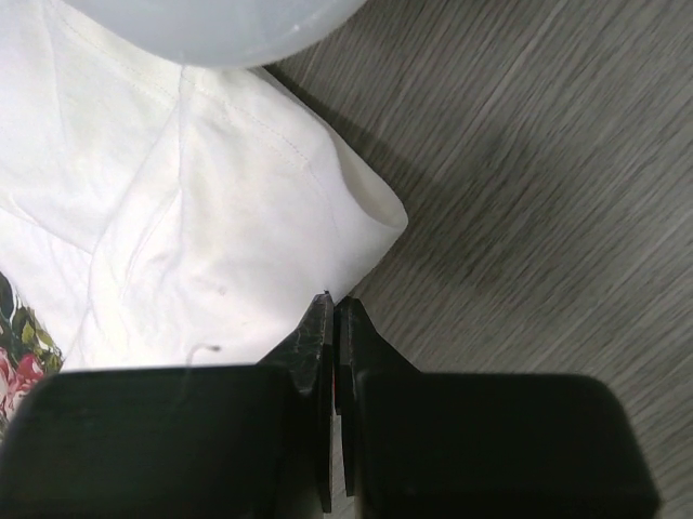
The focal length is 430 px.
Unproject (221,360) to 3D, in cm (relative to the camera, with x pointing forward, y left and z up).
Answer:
(22.1, 6.6, -5.3)

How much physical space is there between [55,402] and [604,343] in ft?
0.514

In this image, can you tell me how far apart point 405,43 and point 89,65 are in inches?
5.88

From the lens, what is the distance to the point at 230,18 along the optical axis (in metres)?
0.069

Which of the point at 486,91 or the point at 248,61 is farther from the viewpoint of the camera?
the point at 486,91

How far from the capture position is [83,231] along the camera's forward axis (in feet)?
0.783

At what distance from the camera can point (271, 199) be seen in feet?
0.580

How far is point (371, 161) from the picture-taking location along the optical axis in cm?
16.6

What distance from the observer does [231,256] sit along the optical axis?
0.194 meters

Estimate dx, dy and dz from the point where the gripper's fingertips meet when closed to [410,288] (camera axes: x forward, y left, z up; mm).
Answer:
(21, -28, 6)

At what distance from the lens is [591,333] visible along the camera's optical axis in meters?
0.144

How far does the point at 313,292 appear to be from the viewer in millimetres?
182

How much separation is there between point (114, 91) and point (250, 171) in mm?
83

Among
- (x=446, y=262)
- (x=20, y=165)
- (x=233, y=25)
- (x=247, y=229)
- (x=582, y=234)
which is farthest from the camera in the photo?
(x=20, y=165)

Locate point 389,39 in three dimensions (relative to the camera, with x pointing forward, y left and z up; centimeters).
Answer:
(15.3, -1.5, 8.0)

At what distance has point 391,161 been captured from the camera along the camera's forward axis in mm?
162

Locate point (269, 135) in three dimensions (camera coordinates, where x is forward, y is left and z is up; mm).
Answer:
(168, 31, 49)

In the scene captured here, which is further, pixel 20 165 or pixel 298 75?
pixel 20 165

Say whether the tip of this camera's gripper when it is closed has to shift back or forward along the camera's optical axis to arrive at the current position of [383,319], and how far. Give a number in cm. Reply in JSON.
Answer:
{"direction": "forward", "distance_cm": 3.0}

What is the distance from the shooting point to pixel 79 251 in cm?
24.9

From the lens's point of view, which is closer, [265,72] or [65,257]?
[265,72]

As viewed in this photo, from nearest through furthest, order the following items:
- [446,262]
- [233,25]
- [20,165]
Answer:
[233,25], [446,262], [20,165]

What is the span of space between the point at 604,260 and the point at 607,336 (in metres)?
0.027

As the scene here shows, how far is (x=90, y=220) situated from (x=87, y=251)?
0.86 inches

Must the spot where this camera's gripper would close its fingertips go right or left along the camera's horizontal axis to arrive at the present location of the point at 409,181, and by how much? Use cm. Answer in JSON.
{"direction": "right", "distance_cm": 2.6}

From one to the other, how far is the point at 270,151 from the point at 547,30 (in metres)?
0.105

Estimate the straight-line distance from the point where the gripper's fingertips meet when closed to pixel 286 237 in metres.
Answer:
0.047
